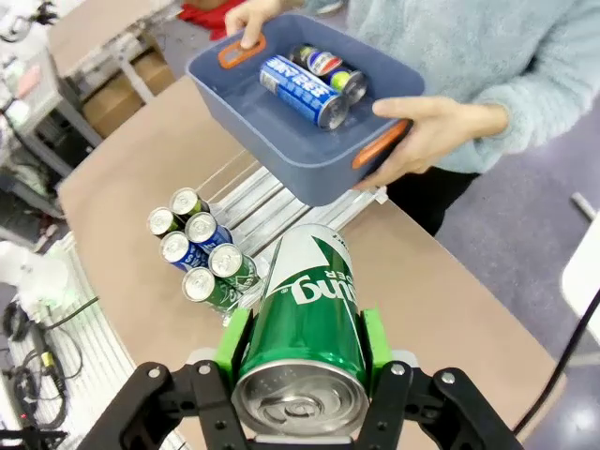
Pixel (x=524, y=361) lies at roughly 47.9 centimetres from the camera.
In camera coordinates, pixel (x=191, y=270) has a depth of 48.9 centimetres.
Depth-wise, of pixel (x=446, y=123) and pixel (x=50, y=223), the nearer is pixel (x=446, y=123).
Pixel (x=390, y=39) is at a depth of 44.4 centimetres.
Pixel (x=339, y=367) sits 10.1 centimetres from the camera.
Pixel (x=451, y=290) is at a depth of 55.1 centimetres.
